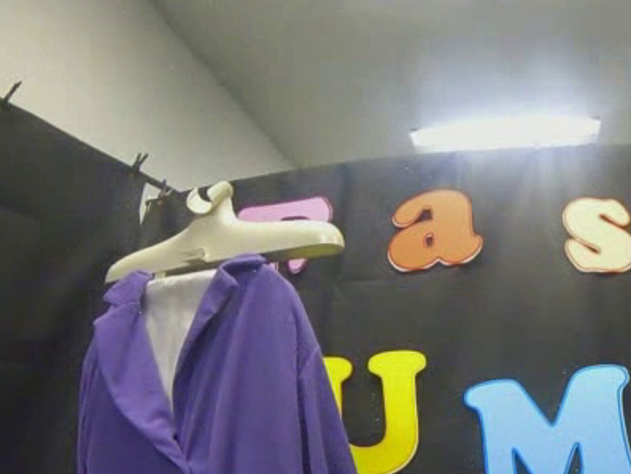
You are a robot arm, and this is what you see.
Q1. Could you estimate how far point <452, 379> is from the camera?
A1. around 1.024m

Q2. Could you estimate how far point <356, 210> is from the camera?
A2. around 1.343m

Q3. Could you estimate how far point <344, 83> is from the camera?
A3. around 3.011m

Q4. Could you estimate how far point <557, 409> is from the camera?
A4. around 0.897m

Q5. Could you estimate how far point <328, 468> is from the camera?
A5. around 0.518m

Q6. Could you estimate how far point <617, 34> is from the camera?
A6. around 2.157m

